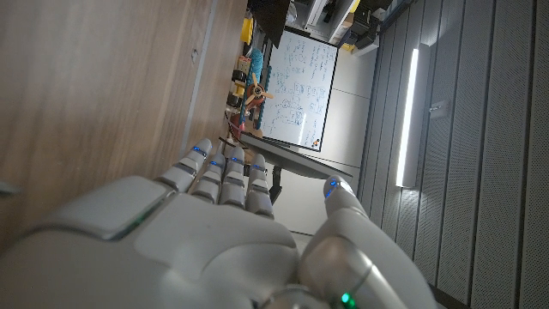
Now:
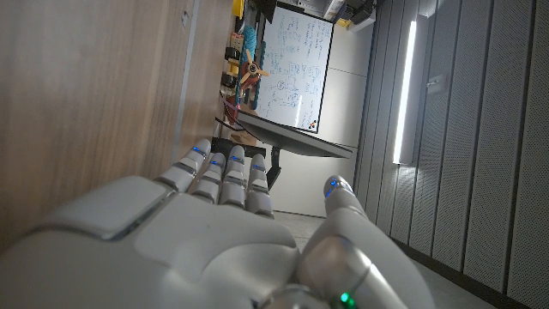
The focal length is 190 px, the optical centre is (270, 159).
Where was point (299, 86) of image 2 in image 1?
[304, 105]
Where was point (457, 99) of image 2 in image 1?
[460, 126]
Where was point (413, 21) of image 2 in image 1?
[416, 49]
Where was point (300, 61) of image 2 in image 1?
[305, 81]
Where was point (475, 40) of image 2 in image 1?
[476, 70]
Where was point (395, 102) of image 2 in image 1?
[397, 125]
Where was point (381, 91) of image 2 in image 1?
[384, 113]
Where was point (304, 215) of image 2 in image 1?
[304, 234]
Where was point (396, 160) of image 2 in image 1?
[399, 183]
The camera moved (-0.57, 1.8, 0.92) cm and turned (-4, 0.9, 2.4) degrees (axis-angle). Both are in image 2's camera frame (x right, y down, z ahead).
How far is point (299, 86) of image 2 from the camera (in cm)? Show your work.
Match in image 1: (304, 105)
Lens distortion: small, but non-square pixels can throw off triangulation
Estimated depth ≈ 210.6 cm
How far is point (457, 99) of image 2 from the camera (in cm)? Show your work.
Match in image 1: (460, 126)
Lens distortion: small
Corrected for the turn = (460, 126) rotated by (4, -0.9, -2.4) degrees = (455, 105)
Parallax in y = 105 - 99 = 6 px, too small to triangulate
Estimated depth ≈ 138.7 cm
